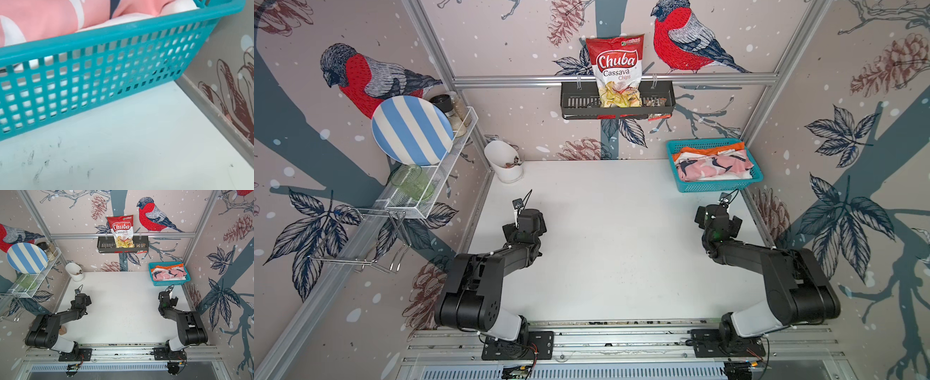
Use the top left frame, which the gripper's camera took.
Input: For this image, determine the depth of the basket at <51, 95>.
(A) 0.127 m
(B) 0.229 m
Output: (B) 0.229 m
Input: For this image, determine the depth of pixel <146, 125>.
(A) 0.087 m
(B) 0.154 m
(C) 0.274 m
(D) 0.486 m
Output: (C) 0.274 m
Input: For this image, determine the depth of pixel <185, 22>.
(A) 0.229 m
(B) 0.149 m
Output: (A) 0.229 m
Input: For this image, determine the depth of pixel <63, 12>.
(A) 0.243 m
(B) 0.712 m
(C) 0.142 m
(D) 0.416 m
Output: (A) 0.243 m
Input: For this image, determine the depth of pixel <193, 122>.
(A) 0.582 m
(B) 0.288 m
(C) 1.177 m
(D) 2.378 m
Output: (B) 0.288 m
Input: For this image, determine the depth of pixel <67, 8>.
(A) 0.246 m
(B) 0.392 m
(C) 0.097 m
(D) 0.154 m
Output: (A) 0.246 m
